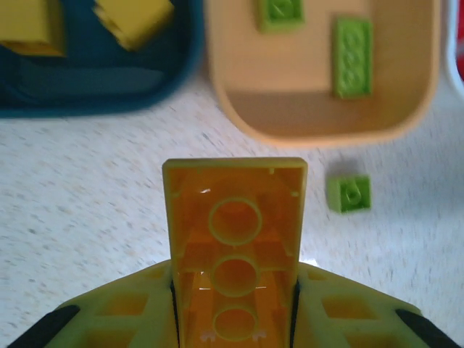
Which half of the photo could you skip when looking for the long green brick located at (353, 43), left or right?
Left.

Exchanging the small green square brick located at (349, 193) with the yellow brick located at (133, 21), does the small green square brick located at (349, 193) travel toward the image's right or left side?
Left.

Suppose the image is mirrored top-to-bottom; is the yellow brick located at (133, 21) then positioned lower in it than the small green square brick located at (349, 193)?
Yes.

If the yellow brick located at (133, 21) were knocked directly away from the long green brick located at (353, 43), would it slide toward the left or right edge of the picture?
Left.

